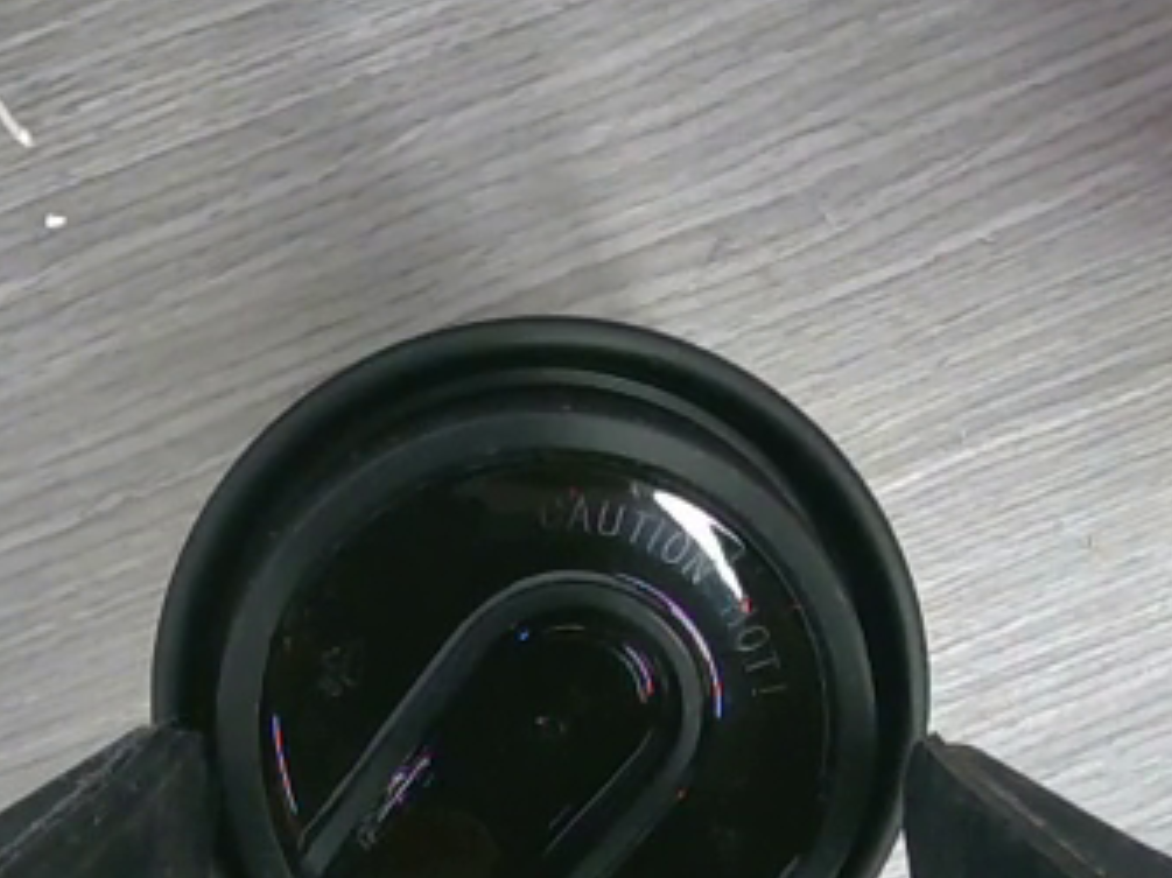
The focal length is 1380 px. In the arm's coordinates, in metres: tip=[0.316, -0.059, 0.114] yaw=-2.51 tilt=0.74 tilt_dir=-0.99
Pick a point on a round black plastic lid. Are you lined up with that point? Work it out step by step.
Round black plastic lid: pixel (533, 669)
Spot straight below the gripper: (556, 766)
Error right in the image ~ -0.003 m
Error up in the image ~ 0.012 m
Image right, in the arm's axes = (cos(yaw), sin(yaw)) = (cos(-2.51), sin(-2.51)) = (-0.807, -0.590)
Image up, in the arm's axes = (-sin(yaw), cos(yaw)) = (0.590, -0.807)
Move = error right * image right + error up * image up = -0.003 * (-0.807, -0.590) + 0.012 * (0.590, -0.807) = (0.010, -0.008) m
Goal = tip + move = (0.316, -0.059) + (0.010, -0.008) = (0.326, -0.067) m
Length of the move = sqrt(0.010**2 + (-0.008)**2) = 0.013 m
Lined up (within 0.02 m)? 0.013 < 0.02, so yes
